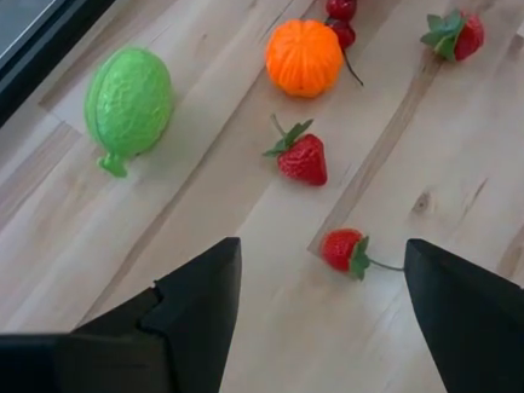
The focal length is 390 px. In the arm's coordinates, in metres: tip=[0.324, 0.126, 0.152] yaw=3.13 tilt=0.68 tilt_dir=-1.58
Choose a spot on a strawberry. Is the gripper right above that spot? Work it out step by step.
Strawberry: at (343, 249)
Spot straight below the gripper: (305, 293)
Offset right in the image ≈ 0.023 m
Offset up in the image ≈ 0.024 m
Image right, in the arm's axes = (cos(yaw), sin(yaw)) = (cos(3.13), sin(3.13)) = (-1.000, 0.012)
Image up, in the arm's axes = (-sin(yaw), cos(yaw)) = (-0.012, -1.000)
Move = offset right * image right + offset up * image up = 0.023 * (-1.000, 0.012) + 0.024 * (-0.012, -1.000) = (-0.023, -0.024) m
Target = tip + move = (0.324, 0.126) + (-0.023, -0.024) = (0.301, 0.102) m
Distance to move = sqrt((-0.023)^2 + (-0.024)^2) = 0.033 m
Lined up (within 0.02 m)? 0.033 >= 0.02, so no
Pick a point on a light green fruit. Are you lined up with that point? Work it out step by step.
Light green fruit: at (126, 102)
Spot straight below the gripper: (305, 293)
Offset right in the image ≈ -0.108 m
Offset up in the image ≈ 0.108 m
Image right, in the arm's axes = (cos(yaw), sin(yaw)) = (cos(3.13), sin(3.13)) = (-1.000, 0.012)
Image up, in the arm's axes = (-sin(yaw), cos(yaw)) = (-0.012, -1.000)
Move = offset right * image right + offset up * image up = -0.108 * (-1.000, 0.012) + 0.108 * (-0.012, -1.000) = (0.107, -0.109) m
Target = tip + move = (0.324, 0.126) + (0.107, -0.109) = (0.431, 0.017) m
Distance to move = sqrt(0.107^2 + (-0.109)^2) = 0.153 m
Lined up (within 0.02 m)? 0.153 >= 0.02, so no
